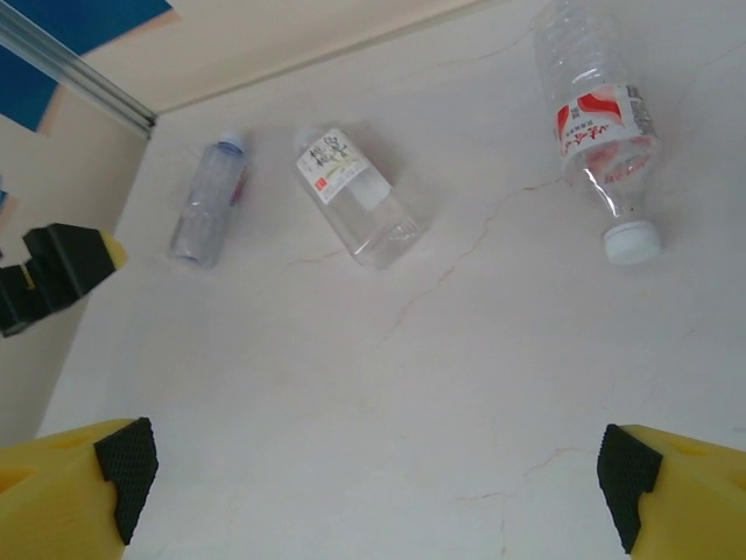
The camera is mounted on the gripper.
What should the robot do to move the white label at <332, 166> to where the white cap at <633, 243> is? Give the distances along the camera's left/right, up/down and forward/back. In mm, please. 205 mm right; 88 mm down; 160 mm back
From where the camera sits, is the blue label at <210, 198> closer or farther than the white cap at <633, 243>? farther
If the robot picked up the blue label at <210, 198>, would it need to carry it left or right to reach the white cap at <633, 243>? right
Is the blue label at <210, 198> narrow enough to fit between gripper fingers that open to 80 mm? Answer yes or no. yes
